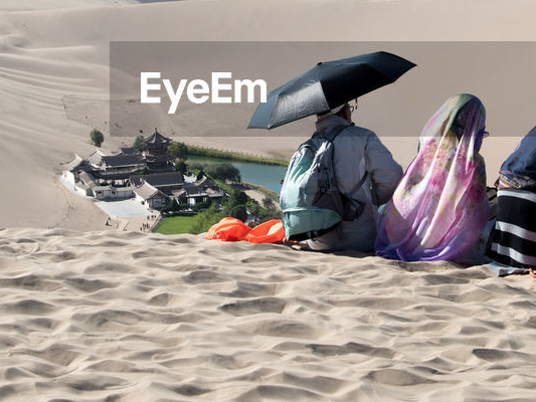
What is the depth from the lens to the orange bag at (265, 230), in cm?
622.7
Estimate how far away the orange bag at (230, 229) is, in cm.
626.2
